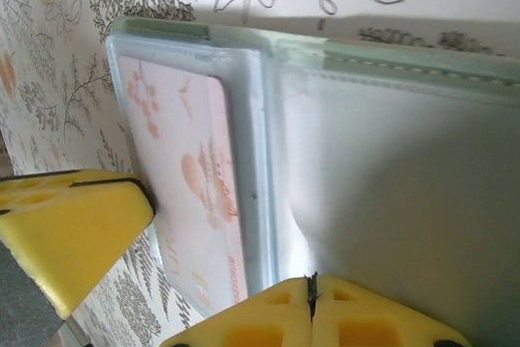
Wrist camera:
Tell me the gap between the fingertips and the pink card.

2.3 inches away.

